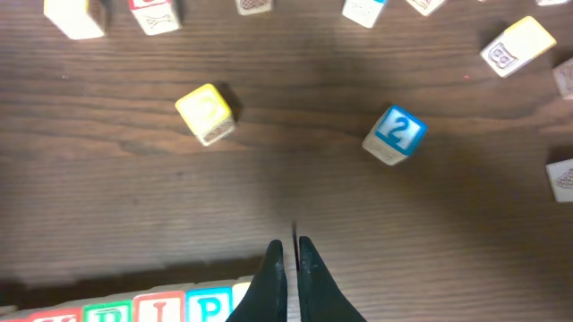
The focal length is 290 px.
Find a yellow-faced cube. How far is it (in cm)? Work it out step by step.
Pixel: (201, 106)
Edge pixels: (192, 92), (222, 137)
Size in pixels = √((222 - 192)² + (137 - 92)²) = 54 px
Physical size ≈ 4.1 cm
Depth = focal length · physical size / size in pixels = 290 · 4.1 / 54 = 22.0 cm
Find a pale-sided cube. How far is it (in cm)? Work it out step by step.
Pixel: (397, 134)
Edge pixels: (380, 158), (411, 114)
Size in pixels = √((411 - 380)² + (158 - 114)²) = 54 px
Physical size ≈ 3.9 cm
Depth = focal length · physical size / size in pixels = 290 · 3.9 / 54 = 20.9 cm
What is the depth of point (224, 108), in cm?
20.8
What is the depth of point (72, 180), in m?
0.221
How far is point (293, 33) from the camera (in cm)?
26.0
